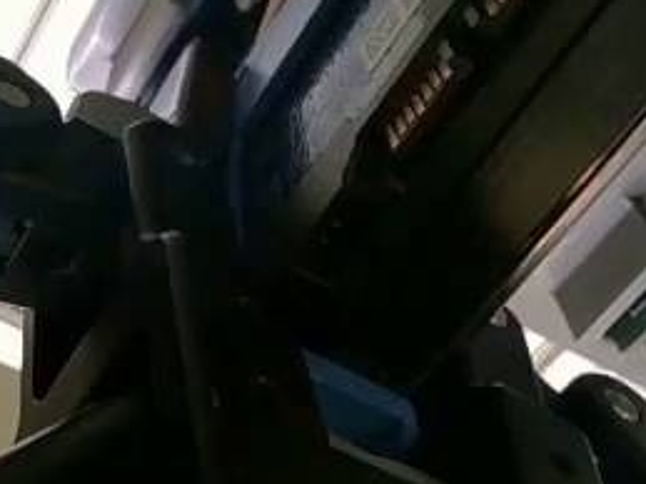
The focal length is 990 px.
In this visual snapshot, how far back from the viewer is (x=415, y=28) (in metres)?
0.11

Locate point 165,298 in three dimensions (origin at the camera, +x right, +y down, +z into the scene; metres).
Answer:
(-0.015, 0.005, 0.094)

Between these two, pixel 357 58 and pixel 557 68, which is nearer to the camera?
pixel 557 68

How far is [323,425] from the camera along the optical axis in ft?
0.29

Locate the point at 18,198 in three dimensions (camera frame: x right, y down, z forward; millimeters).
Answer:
(-33, -5, 105)

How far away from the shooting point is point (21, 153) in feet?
0.35

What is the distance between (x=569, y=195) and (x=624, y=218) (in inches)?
6.83

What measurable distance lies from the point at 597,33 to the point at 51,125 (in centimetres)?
6.0

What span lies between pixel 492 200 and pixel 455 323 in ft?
0.05

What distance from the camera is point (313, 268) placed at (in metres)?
0.12

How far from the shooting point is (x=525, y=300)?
28.4cm

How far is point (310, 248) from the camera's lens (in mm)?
114

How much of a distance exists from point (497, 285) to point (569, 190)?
1.3cm

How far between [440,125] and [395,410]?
0.03m

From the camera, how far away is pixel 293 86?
13.6 centimetres

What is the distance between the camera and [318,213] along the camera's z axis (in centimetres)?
11.2

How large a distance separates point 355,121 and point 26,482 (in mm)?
55

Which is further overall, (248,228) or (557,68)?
(248,228)

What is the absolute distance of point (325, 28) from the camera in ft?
0.44

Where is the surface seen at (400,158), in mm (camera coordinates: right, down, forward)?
(8, -9, 110)
